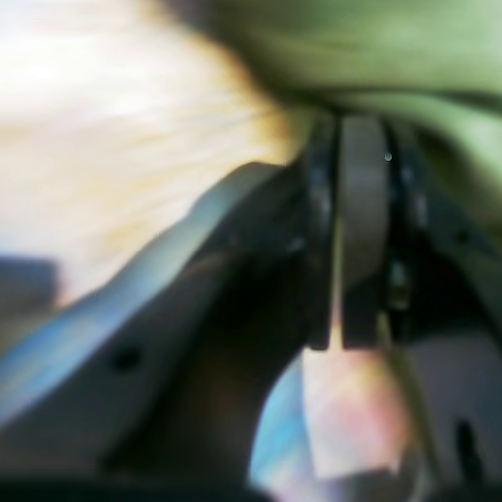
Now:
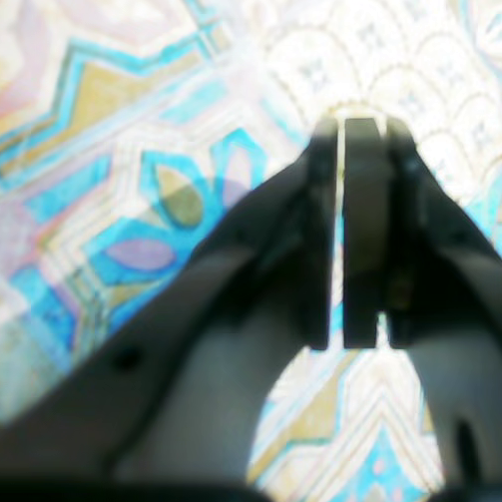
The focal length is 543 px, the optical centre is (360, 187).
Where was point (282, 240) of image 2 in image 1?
on the gripper
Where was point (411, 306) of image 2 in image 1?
on the gripper
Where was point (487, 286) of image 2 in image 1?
on the gripper
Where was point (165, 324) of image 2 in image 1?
on the gripper
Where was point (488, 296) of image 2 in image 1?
on the gripper
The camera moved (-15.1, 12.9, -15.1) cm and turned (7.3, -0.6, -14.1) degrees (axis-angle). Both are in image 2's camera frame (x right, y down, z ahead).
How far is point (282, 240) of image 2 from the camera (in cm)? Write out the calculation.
Match in image 1: it moves with the camera, so can't triangulate
Estimated depth ≈ 8.7 cm
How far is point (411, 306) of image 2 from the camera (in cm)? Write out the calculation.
Match in image 1: it moves with the camera, so can't triangulate
Estimated depth ≈ 9.7 cm
